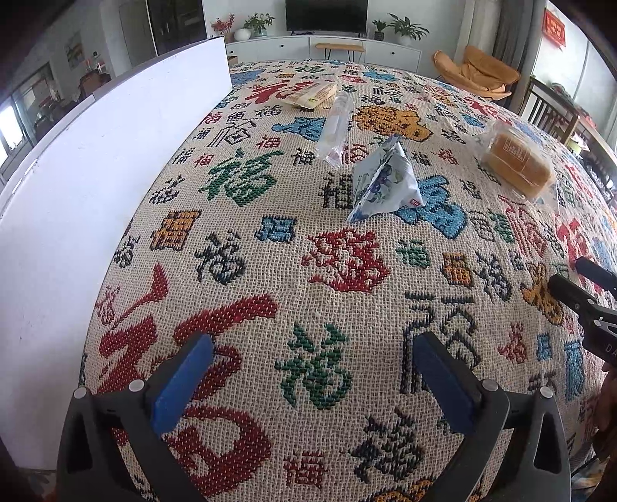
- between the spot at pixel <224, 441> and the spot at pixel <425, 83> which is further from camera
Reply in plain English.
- The spot at pixel <425, 83> is the more distant one.
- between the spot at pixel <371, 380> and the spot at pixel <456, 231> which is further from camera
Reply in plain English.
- The spot at pixel <456, 231> is the more distant one.
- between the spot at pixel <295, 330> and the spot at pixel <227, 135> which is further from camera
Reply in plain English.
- The spot at pixel <227, 135> is the more distant one.
